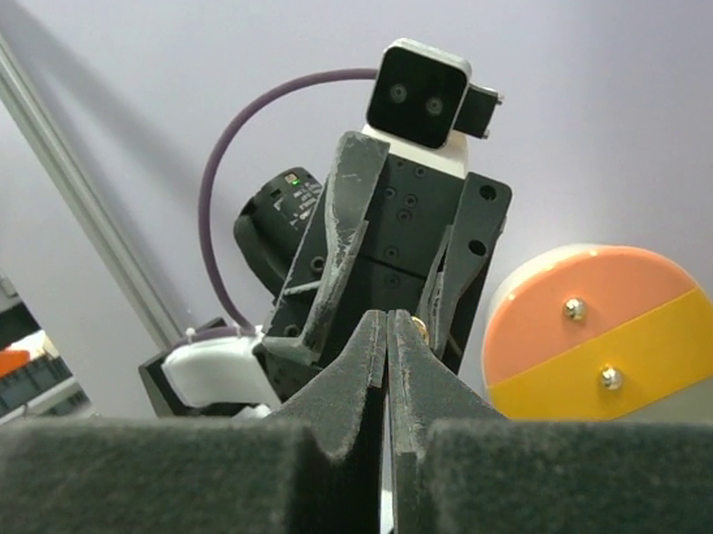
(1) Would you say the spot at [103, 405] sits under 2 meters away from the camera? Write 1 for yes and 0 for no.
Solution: 1
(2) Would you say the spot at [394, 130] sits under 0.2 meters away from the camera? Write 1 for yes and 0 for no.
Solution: 0
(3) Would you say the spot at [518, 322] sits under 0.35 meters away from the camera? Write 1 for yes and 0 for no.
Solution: 0
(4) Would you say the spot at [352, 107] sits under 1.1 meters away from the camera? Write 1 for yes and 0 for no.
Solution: 1
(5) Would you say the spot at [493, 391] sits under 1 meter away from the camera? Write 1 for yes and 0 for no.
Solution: 1
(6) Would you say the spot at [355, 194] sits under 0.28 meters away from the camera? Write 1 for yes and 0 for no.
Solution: 1
